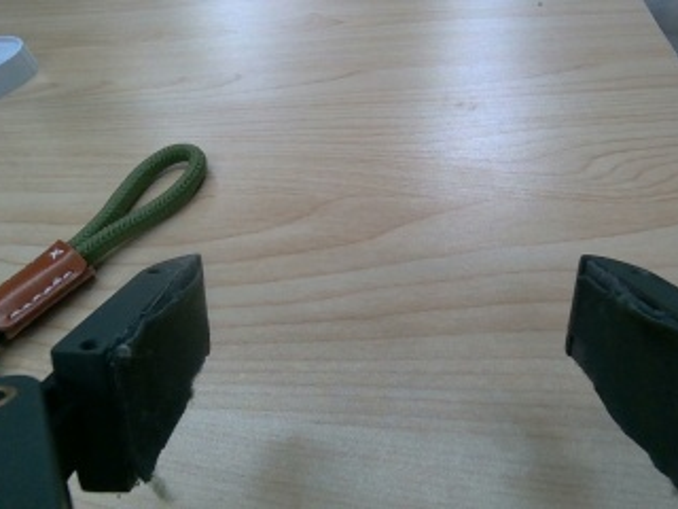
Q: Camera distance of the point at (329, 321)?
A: 5.5 inches.
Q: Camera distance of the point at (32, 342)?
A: 5.9 inches.
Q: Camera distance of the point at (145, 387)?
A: 2.8 inches.
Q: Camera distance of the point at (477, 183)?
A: 6.7 inches.
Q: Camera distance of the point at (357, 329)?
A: 5.4 inches.
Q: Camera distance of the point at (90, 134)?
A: 9.1 inches.
